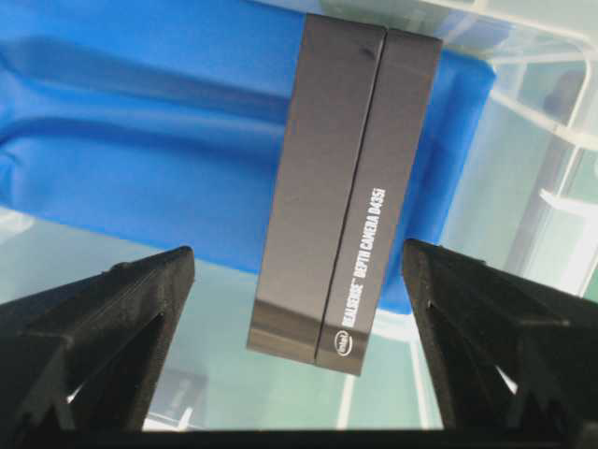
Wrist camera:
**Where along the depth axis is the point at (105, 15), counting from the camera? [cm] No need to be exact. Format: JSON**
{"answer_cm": 32}

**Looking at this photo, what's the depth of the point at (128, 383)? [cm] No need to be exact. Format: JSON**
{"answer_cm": 12}

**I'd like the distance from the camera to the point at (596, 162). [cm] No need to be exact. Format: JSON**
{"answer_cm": 18}

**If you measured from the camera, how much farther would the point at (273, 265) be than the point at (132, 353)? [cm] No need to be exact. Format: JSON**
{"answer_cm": 12}

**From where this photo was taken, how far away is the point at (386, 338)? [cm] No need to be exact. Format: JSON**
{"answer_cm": 38}

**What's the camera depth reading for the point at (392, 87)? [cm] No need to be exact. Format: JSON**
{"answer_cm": 23}

